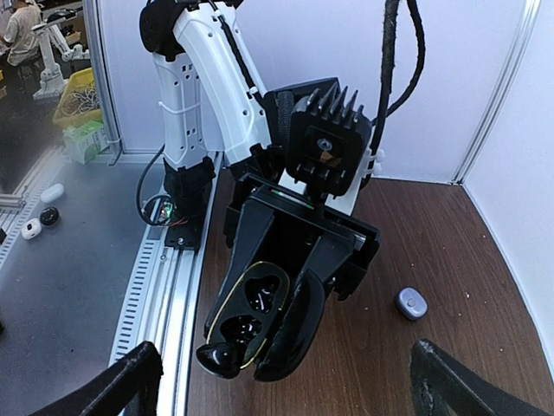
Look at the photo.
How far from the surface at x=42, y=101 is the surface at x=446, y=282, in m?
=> about 1.540 metres
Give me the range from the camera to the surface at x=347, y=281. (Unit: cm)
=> about 18.6 centimetres
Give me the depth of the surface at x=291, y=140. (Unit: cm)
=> about 13.5 centimetres
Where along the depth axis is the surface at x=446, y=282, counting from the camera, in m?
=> about 0.524 metres
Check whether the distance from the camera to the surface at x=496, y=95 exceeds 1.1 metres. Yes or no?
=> no
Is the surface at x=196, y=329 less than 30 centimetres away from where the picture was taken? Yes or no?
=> no
